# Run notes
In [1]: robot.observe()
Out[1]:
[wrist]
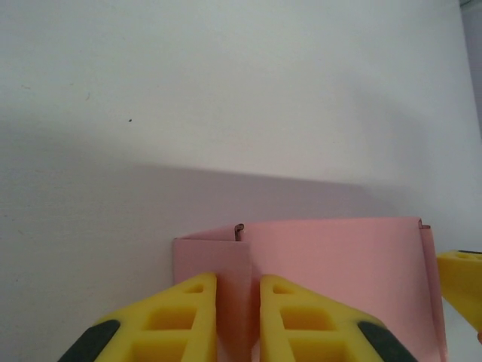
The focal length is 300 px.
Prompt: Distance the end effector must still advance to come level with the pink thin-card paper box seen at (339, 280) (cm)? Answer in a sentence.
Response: The remaining forward travel before the fingers are even with the pink thin-card paper box seen at (339, 280) is 2.5 centimeters.

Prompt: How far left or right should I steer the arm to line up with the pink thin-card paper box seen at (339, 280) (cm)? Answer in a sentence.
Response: Measured left/right from the fingertips, the pink thin-card paper box seen at (339, 280) sits 4.0 centimeters right.

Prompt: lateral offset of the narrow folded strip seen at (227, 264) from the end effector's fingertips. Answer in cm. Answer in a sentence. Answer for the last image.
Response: The lateral move that lines the hand up with the narrow folded strip seen at (227, 264) is 0.5 centimeters left.

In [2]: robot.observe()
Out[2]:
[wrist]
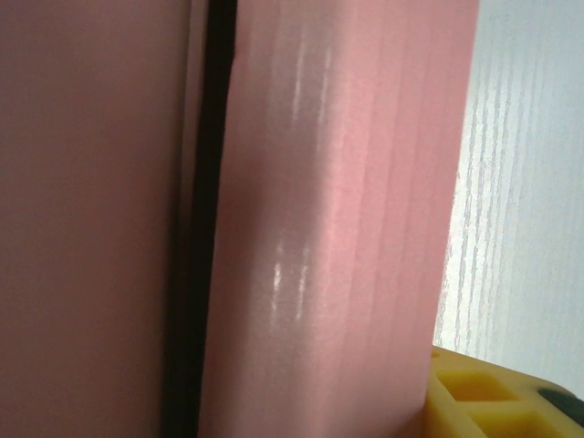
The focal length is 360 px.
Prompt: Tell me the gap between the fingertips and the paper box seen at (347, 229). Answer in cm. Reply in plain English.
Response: Straight-line range from the fingertips to the paper box seen at (347, 229): 5.3 centimeters.

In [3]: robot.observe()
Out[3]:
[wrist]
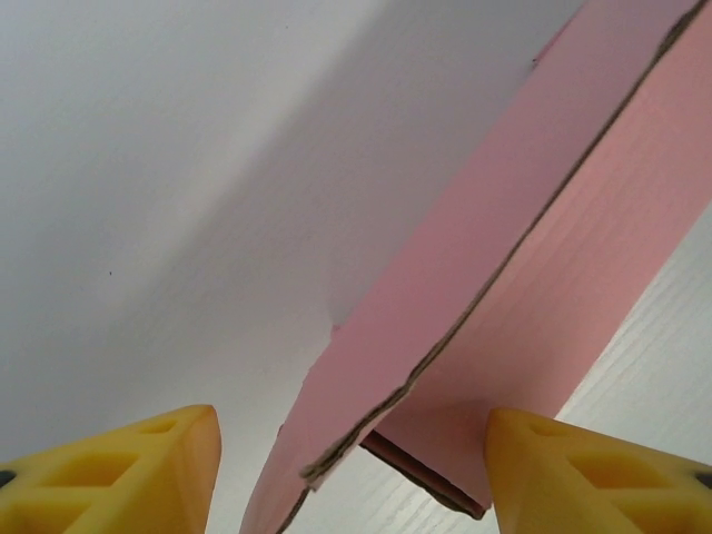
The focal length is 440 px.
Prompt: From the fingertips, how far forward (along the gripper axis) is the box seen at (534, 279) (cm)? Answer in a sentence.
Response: The axial distance from the jaws to the box seen at (534, 279) is 1.7 centimeters.

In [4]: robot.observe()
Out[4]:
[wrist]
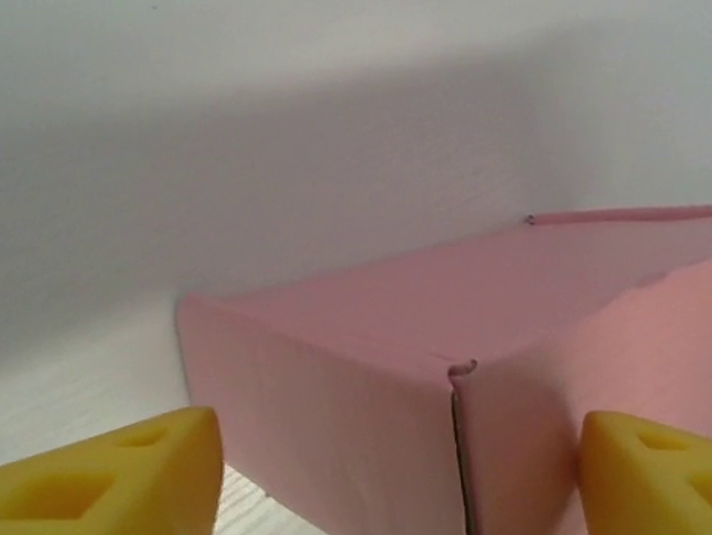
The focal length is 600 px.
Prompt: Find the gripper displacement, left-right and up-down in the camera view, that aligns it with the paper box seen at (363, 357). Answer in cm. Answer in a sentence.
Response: In the wrist camera view, aligning the jaws with the paper box seen at (363, 357) takes a move of 0.8 centimeters left and 1.0 centimeters up.

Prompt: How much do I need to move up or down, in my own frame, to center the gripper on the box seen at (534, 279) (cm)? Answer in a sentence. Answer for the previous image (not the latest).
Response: Looking through the wrist camera, the vertical separation between the gripper's forward line and the box seen at (534, 279) is 2.7 centimeters up.

